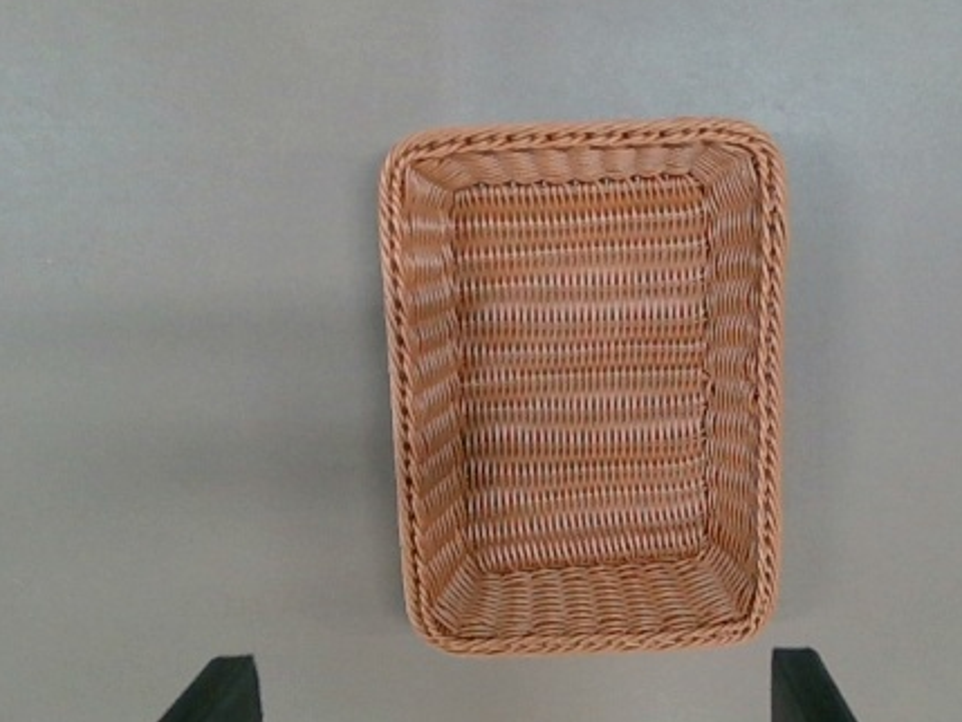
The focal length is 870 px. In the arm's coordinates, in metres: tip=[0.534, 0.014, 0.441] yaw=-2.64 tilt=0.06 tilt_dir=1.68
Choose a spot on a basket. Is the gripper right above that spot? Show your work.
Basket: at (581, 137)
Going straight down, the gripper lands at: (566, 330)
Offset right in the picture ≈ 0.012 m
Offset up in the picture ≈ 0.124 m
Picture right, in the arm's axes = (cos(yaw), sin(yaw)) = (cos(-2.64), sin(-2.64)) = (-0.877, -0.481)
Picture up, in the arm's axes = (-sin(yaw), cos(yaw)) = (0.481, -0.877)
Move = offset right · picture right + offset up · picture up = 0.012 · (-0.877, -0.481) + 0.124 · (0.481, -0.877) = (0.049, -0.115) m
Goal = tip + move = (0.534, 0.014) + (0.049, -0.115) = (0.583, -0.101) m
Distance to move = √(0.049² + (-0.115)²) = 0.125 m
Lined up (within 0.02 m)? 0.125 ≥ 0.02, so no
